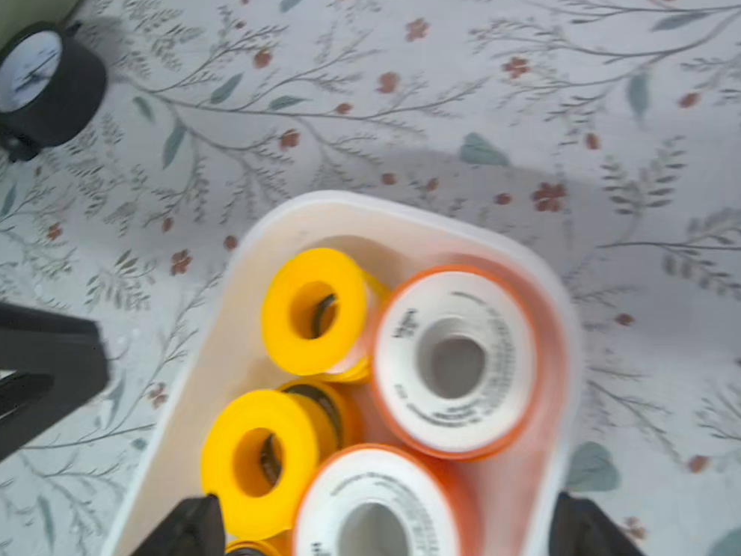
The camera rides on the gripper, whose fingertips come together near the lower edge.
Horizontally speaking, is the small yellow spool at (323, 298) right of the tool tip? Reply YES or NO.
NO

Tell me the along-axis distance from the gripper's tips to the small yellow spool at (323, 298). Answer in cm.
16.1

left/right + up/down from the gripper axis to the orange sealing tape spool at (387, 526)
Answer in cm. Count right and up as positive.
0.1, -10.3

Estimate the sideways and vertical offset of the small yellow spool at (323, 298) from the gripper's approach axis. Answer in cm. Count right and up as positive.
-3.3, -5.3

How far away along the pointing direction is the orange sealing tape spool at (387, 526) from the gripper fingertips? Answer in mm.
75

